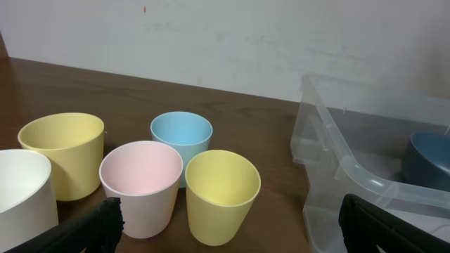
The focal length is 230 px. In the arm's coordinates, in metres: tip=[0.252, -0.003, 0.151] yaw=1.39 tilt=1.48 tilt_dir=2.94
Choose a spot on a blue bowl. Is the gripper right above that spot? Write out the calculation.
Blue bowl: pixel (425, 162)
Where the gripper would land: below the image
Error right in the image ≈ 0.314 m
Error up in the image ≈ 0.192 m
Image right, in the arm's axes = (cos(yaw), sin(yaw)) = (cos(1.39), sin(1.39)) = (0.180, 0.984)
Image up, in the arm's axes = (-sin(yaw), cos(yaw)) = (-0.984, 0.180)
Move = error right × image right + error up × image up = 0.314 × (0.180, 0.984) + 0.192 × (-0.984, 0.180) = (-0.132, 0.344) m
New position = tip + move = (0.252, -0.003) + (-0.132, 0.344) = (0.120, 0.341) m
Distance to move = √((-0.132)² + 0.344²) = 0.368 m
Lined up (within 0.02 m)? 0.368 ≥ 0.02, so no
